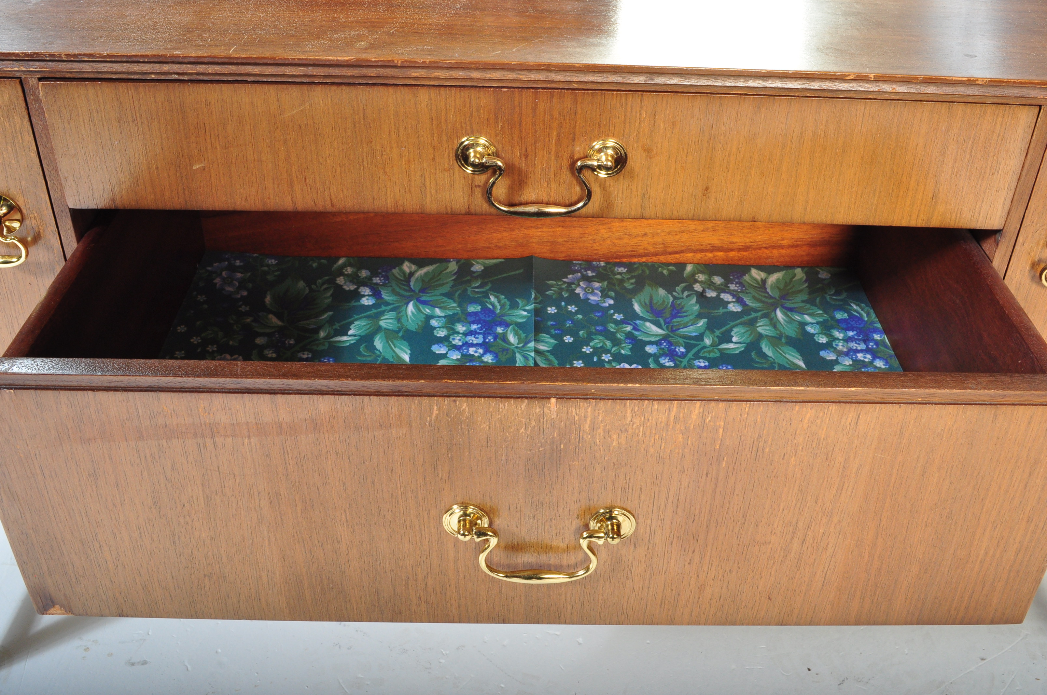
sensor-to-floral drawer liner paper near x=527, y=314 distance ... 1.121 metres
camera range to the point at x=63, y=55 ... 0.877 metres
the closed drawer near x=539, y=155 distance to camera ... 0.918 metres
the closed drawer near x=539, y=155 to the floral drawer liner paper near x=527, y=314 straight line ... 0.229 metres
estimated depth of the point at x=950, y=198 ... 0.935 metres
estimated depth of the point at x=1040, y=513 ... 0.859 metres
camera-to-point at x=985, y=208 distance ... 0.938 metres
